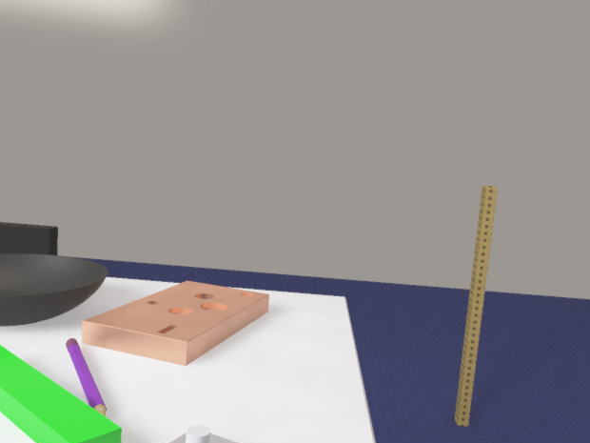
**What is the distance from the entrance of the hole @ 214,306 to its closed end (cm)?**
0.4 centimeters

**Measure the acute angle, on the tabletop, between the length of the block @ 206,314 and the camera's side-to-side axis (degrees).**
71 degrees

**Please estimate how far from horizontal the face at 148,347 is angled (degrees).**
90 degrees

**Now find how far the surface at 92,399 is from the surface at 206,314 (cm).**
17.6 centimeters

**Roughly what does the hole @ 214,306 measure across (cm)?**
2.8 centimeters

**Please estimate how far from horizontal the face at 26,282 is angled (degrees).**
37 degrees

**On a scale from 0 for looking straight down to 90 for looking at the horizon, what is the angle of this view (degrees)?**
83 degrees

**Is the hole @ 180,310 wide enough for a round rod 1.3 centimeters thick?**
yes

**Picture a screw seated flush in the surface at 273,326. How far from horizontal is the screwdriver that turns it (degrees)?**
90 degrees

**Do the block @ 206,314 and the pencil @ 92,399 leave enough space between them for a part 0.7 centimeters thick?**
yes

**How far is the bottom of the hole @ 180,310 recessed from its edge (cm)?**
0.5 centimeters

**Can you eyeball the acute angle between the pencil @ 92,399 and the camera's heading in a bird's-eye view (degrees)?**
29 degrees

